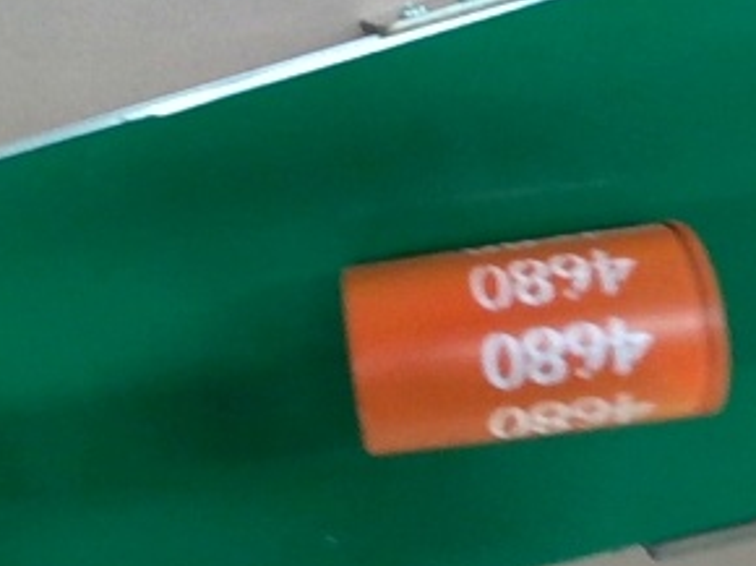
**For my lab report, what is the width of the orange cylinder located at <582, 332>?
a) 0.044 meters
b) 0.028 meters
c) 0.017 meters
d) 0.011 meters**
a

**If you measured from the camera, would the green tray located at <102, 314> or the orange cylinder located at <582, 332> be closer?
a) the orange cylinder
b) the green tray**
a

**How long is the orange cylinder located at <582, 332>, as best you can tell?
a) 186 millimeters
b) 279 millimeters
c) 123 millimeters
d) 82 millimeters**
d

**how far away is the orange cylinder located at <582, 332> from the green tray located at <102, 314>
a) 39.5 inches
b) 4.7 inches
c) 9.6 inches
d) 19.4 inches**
b

